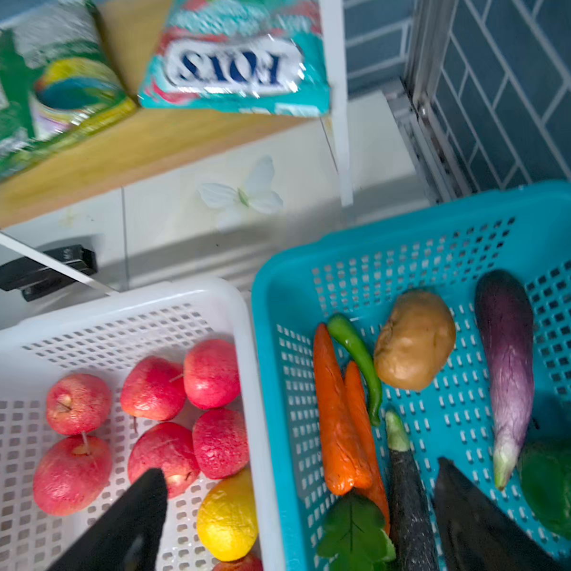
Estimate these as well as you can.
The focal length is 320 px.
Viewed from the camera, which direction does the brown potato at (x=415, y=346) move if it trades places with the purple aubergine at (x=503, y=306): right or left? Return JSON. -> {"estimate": "right"}
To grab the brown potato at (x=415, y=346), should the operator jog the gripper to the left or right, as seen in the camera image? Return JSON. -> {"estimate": "right"}
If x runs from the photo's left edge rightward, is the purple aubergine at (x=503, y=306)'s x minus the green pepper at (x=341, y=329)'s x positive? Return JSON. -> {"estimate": "yes"}
